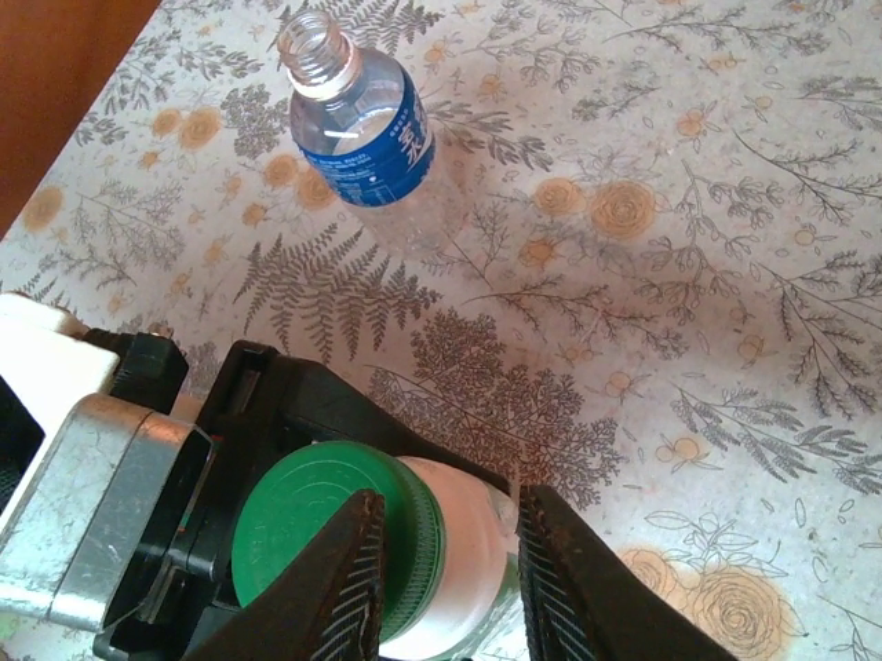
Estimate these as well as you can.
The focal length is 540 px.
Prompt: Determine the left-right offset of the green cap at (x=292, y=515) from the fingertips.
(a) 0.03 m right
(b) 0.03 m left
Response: b

